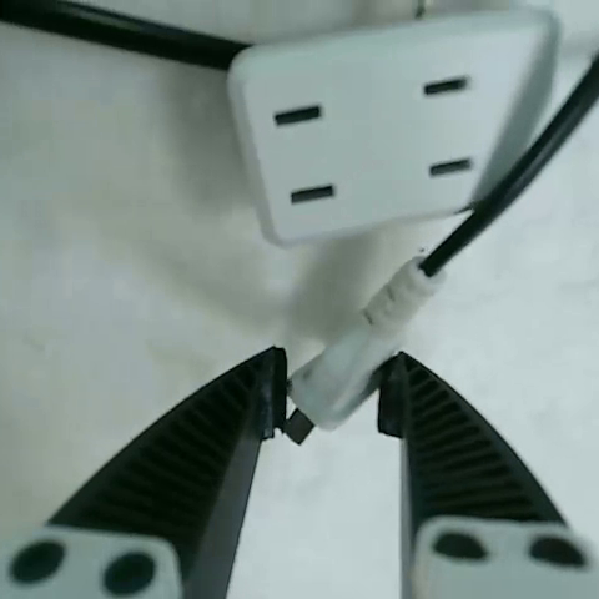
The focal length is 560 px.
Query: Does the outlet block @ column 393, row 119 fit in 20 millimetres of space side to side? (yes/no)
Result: no
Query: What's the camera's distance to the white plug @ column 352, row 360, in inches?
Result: Its depth is about 4.8 inches.
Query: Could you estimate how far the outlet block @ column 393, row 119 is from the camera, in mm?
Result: 88 millimetres, roughly.
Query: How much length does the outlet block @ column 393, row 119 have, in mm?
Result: I'd put the outlet block @ column 393, row 119 at 49 millimetres.
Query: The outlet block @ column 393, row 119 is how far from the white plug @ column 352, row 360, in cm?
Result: I'd say 5.3 centimetres.
